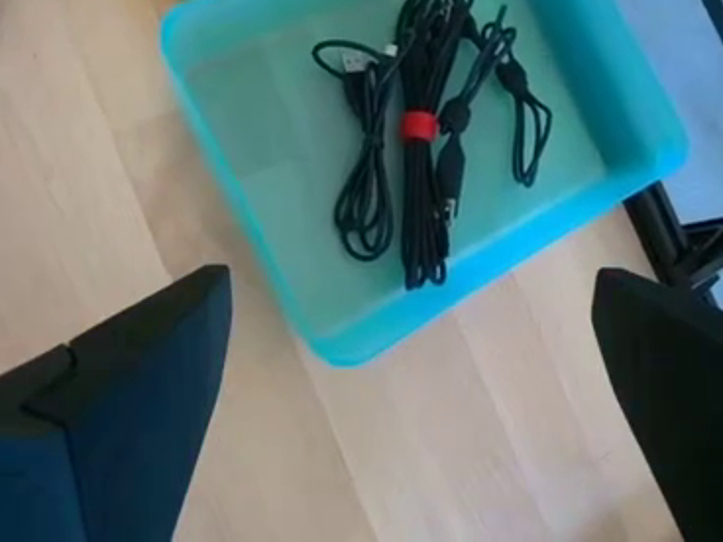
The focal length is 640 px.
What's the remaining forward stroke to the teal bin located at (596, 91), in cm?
30.3 centimeters
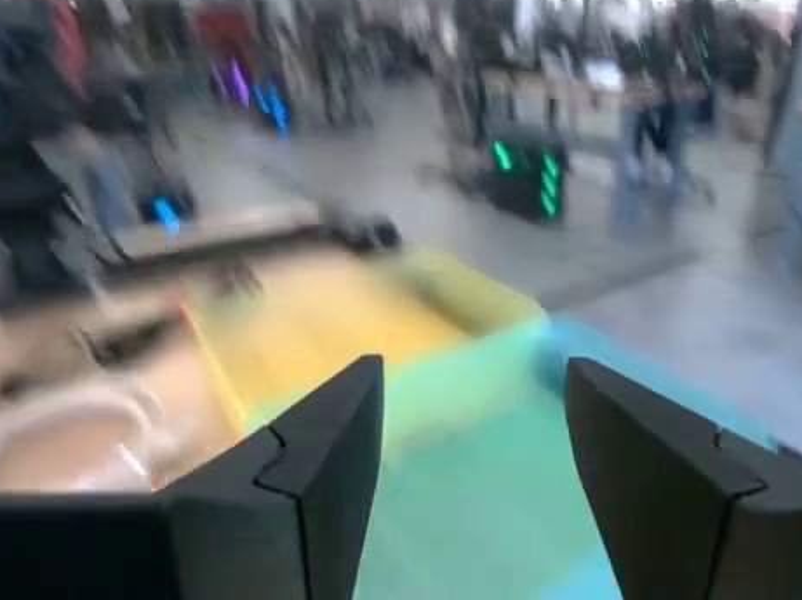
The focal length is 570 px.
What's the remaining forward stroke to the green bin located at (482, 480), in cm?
20.4 centimeters
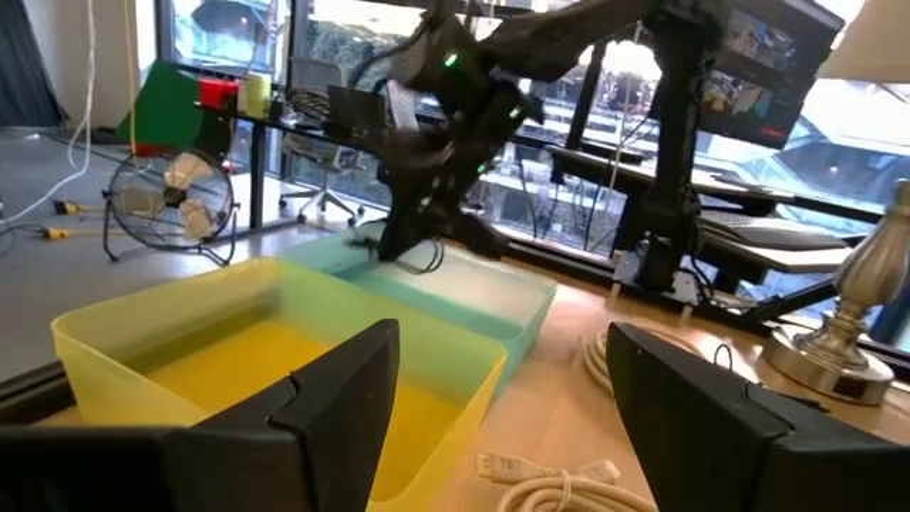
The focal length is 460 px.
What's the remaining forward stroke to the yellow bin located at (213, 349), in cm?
24.9 centimeters
